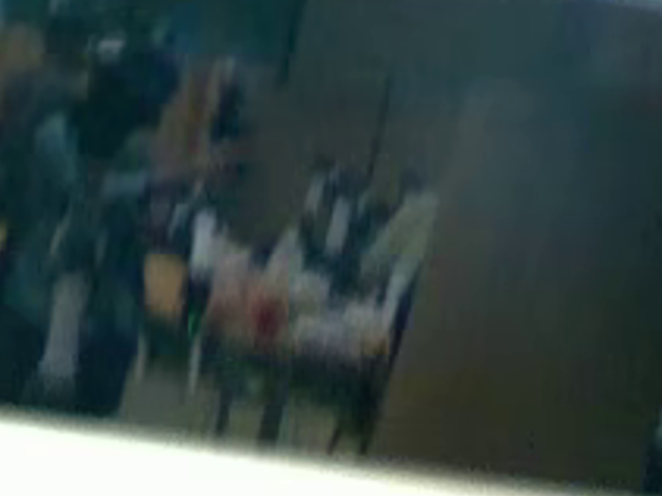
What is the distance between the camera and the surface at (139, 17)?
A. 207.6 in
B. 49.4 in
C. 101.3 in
C
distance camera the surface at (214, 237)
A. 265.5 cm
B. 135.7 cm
A
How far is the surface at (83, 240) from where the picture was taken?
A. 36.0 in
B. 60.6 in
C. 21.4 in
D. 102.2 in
D
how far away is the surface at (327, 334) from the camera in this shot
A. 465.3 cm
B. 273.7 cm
B
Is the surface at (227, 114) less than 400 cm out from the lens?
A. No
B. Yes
B
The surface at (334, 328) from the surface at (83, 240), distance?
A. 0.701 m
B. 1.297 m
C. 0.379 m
A
